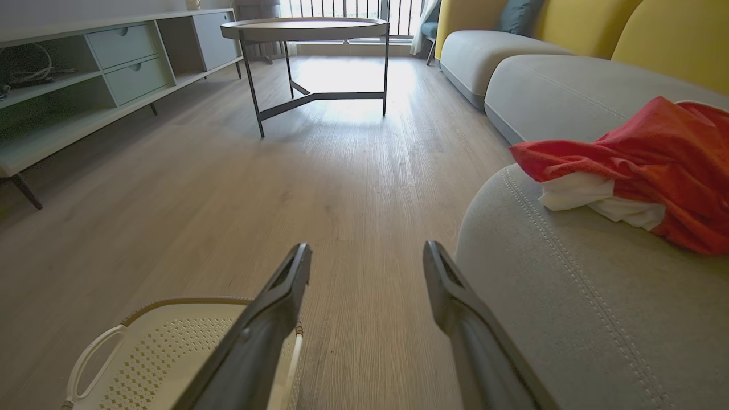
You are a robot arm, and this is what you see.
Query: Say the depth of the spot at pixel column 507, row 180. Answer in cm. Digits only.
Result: 43.4
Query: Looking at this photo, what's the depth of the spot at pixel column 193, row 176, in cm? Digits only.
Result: 111.7
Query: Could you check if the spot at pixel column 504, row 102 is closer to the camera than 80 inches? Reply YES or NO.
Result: YES
